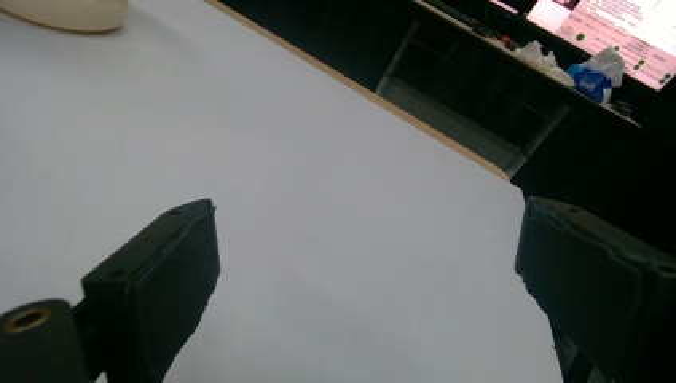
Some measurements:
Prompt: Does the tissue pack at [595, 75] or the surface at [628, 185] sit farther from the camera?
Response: surface at [628, 185]

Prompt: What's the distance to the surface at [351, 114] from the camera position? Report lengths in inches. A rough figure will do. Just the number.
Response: 16

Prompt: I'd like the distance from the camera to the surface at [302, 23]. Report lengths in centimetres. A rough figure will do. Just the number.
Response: 184

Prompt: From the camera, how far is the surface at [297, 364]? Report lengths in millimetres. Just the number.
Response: 153

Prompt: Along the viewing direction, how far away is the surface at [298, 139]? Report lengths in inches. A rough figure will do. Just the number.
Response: 12

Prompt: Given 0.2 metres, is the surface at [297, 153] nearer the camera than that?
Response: No.

